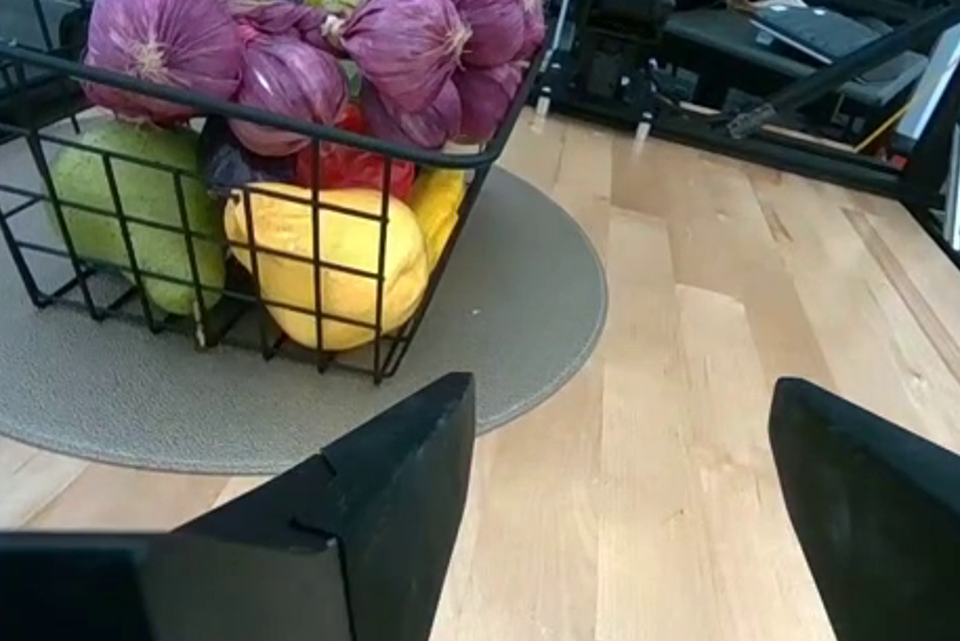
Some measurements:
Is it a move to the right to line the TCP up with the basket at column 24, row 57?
no
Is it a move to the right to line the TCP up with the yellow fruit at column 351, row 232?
no
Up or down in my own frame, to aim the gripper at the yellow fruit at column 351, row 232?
down
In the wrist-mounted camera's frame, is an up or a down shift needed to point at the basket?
up
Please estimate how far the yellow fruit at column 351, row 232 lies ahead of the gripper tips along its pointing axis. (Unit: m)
0.183 metres
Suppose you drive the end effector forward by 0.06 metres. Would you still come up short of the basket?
yes
